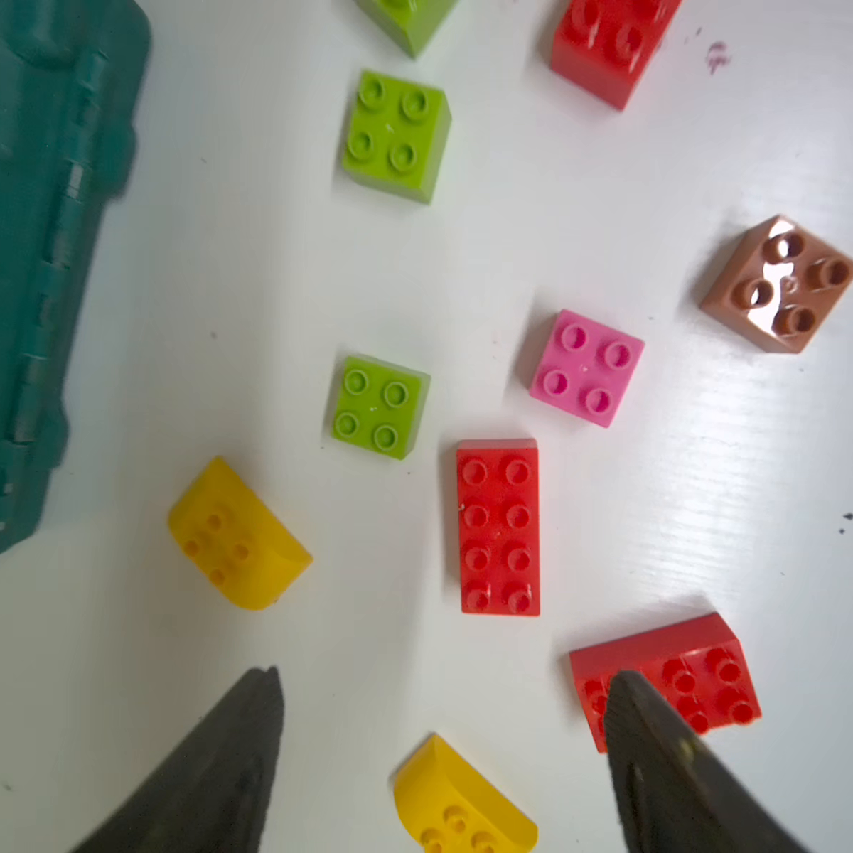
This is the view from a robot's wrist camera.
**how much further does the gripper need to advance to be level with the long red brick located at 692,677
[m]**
Around 0.056 m

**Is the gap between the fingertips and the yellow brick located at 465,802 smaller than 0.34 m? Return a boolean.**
True

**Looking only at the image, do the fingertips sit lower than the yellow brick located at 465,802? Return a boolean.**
False

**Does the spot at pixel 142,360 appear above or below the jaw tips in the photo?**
Above

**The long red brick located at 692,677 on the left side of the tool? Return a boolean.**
False

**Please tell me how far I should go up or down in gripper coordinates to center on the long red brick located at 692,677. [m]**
Down by 0.070 m

